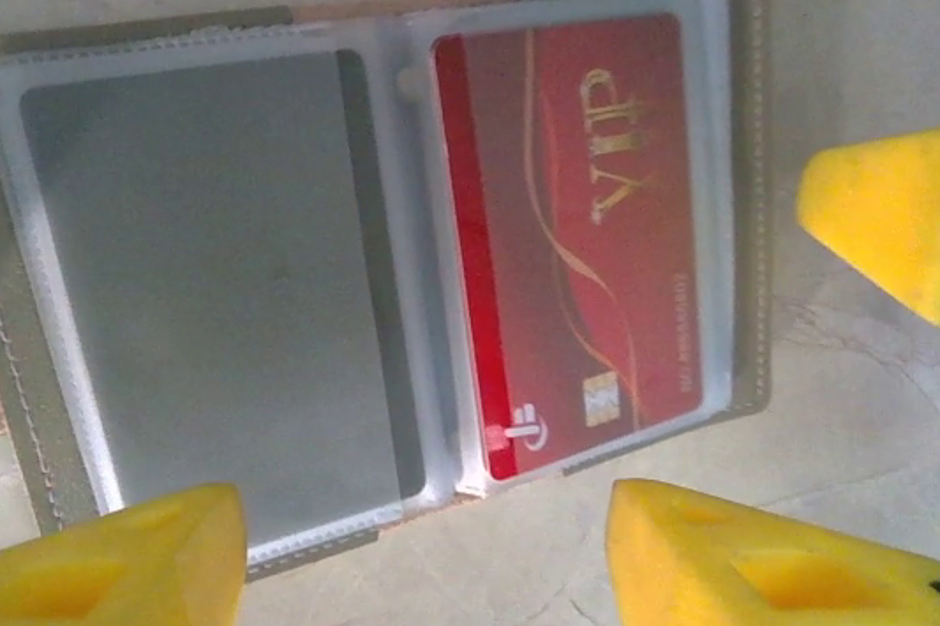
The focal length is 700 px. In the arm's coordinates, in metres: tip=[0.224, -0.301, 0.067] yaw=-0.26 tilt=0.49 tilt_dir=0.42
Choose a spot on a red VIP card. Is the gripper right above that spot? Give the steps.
Red VIP card: at (563, 117)
Where the gripper would land: (343, 417)
Offset right in the picture ≈ 0.044 m
Offset up in the picture ≈ 0.054 m
Picture right, in the arm's axes = (cos(yaw), sin(yaw)) = (cos(-0.26), sin(-0.26)) = (0.966, -0.257)
Picture up, in the arm's axes = (-sin(yaw), cos(yaw)) = (0.257, 0.966)
Move = offset right × picture right + offset up × picture up = 0.044 × (0.966, -0.257) + 0.054 × (0.257, 0.966) = (0.056, 0.041) m
New position = tip + move = (0.224, -0.301) + (0.056, 0.041) = (0.280, -0.260) m
Distance to move = √(0.056² + 0.041²) = 0.069 m
Lined up (within 0.02 m)? 0.069 ≥ 0.02, so no
